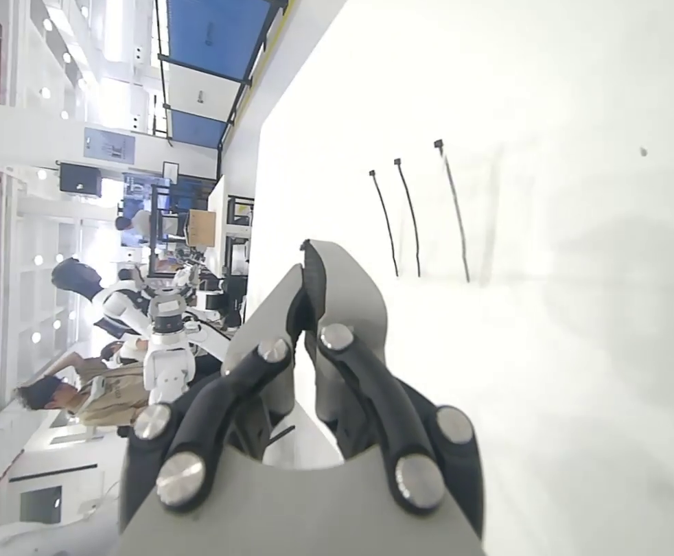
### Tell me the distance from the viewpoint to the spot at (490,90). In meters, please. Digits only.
0.22

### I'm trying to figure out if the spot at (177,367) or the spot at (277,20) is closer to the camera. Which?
spot at (177,367)

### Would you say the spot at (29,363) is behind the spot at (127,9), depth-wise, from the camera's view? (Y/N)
Y

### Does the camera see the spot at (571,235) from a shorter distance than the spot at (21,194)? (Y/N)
Y

